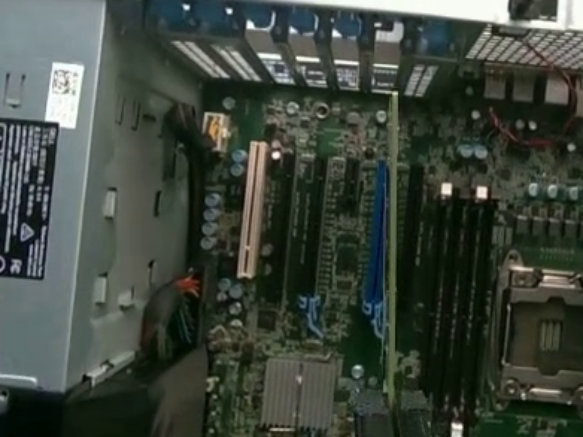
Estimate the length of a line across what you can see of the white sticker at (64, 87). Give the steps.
True size: about 2.6 cm
Edges: (59, 125), (69, 63)
Size in the image = sqrt((69 - 59)^2 + (125 - 63)^2) = 63 px
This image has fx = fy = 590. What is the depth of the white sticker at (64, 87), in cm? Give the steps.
Distance = focal length * true size / size in the image = 590 * 2.6 / 63 = 24.3 cm
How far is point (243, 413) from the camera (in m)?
0.378
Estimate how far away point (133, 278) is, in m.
0.298
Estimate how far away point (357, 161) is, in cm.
37.5
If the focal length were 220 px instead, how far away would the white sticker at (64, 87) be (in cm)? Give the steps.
Distance = focal length * true size / size in the image = 220 * 2.6 / 63 = 9.1 cm
